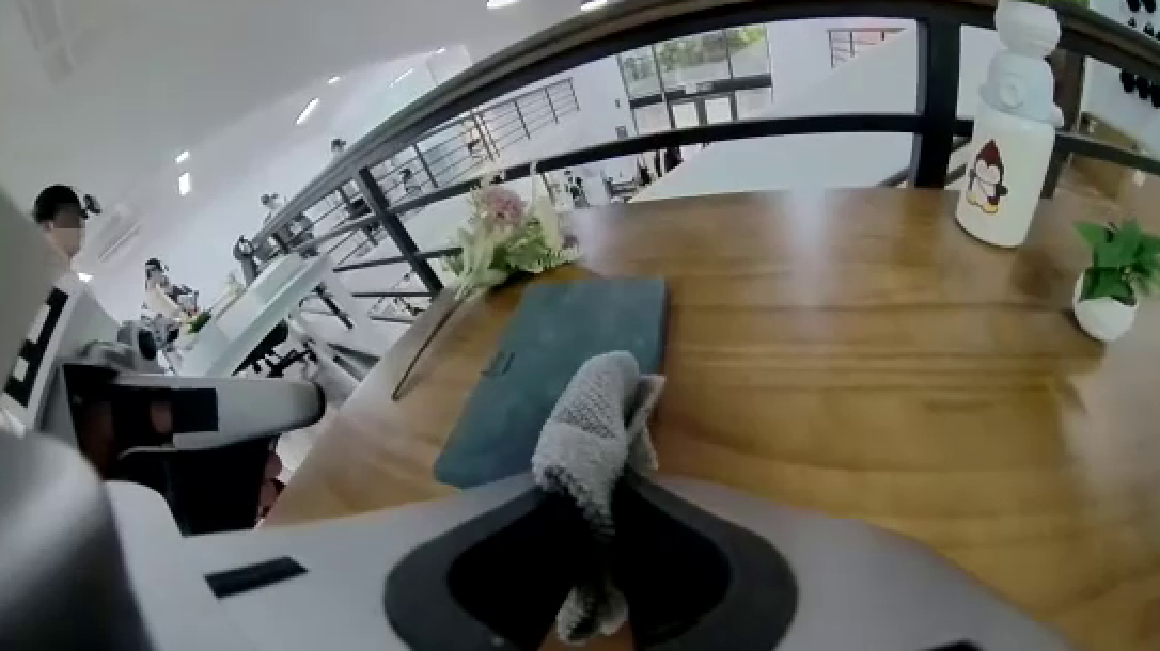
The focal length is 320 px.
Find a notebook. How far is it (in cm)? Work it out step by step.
Location: (560, 366)
Edges: (449, 435), (659, 280)
Size in the image = sqrt((659 - 449)^2 + (435 - 280)^2) = 261 px
Real size ≈ 21.2 cm
Depth = focal length * real size / size in the image = 320 * 21.2 / 261 = 26.0 cm
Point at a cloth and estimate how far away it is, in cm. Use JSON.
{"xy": [597, 421], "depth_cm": 10.3}
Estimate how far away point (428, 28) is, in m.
3.00
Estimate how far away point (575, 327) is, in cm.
26.7
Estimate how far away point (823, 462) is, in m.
0.15
